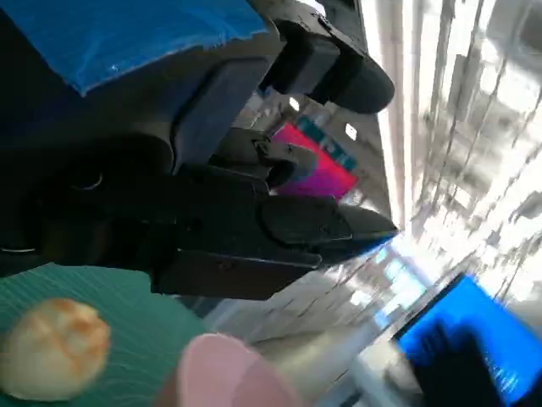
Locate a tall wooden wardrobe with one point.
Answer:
I can't answer that: there isn't a tall wooden wardrobe in the photo.
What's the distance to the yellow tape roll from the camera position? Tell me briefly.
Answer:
I can't spot any yellow tape roll.
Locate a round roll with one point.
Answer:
52,348
